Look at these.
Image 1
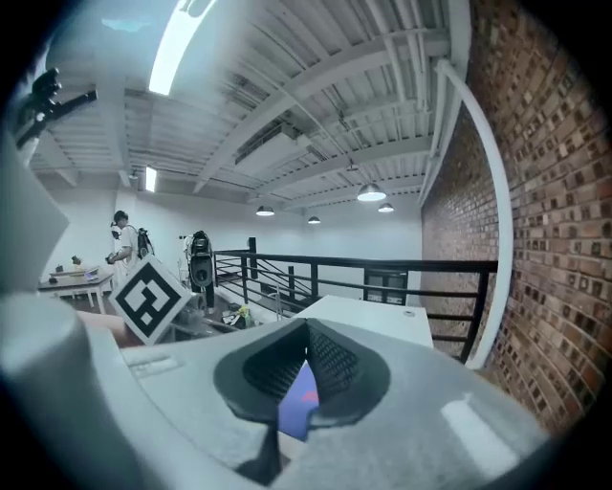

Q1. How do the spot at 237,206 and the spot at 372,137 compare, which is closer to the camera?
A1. the spot at 372,137

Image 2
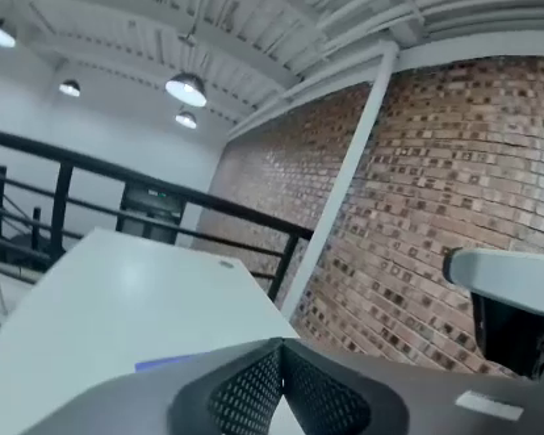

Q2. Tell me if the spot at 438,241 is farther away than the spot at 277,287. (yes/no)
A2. no

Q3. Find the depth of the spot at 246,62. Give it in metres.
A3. 2.41 m

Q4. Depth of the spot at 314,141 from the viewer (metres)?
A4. 1.92 m

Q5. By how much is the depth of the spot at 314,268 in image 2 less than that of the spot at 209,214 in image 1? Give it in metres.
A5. 2.60 m

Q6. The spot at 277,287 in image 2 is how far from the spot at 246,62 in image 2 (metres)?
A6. 2.86 m

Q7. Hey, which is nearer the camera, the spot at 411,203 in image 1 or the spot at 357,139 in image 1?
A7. the spot at 357,139 in image 1

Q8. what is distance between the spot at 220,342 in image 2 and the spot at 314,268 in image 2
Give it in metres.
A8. 1.11 m

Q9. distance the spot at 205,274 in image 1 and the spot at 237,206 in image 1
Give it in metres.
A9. 3.54 m

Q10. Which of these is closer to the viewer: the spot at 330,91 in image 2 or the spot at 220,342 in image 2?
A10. the spot at 220,342 in image 2

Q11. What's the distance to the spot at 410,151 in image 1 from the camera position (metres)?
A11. 2.01 m

